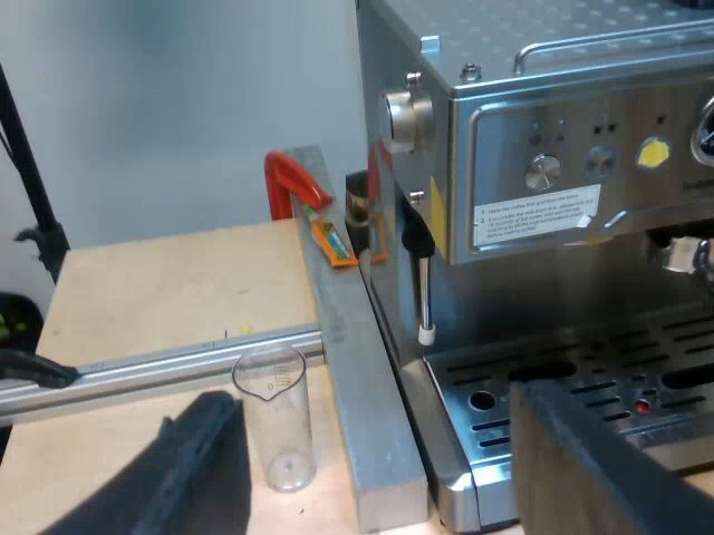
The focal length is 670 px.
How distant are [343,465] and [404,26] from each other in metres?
0.334

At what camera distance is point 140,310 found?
0.719 m

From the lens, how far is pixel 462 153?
333mm

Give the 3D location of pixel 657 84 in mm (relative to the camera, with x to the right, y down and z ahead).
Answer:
(141, -97, 331)

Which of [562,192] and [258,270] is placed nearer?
[562,192]

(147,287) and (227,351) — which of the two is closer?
(227,351)

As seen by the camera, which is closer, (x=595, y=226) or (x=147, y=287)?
(x=595, y=226)

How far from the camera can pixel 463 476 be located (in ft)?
1.518

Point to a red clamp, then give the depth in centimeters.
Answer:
[292, 184], 79.3 centimeters

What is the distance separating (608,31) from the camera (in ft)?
1.153

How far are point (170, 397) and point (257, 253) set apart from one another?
22.9 cm

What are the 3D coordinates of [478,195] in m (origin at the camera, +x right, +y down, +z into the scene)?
(0.058, -0.046, 0.347)

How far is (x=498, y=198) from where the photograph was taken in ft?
1.152

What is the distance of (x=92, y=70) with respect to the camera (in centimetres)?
120.1

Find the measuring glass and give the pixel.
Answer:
(273, 418)

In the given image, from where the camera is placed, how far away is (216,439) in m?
0.096

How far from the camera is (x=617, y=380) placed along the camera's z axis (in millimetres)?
523

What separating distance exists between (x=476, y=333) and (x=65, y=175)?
1.036 meters

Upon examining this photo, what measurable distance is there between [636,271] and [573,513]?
49.9 centimetres
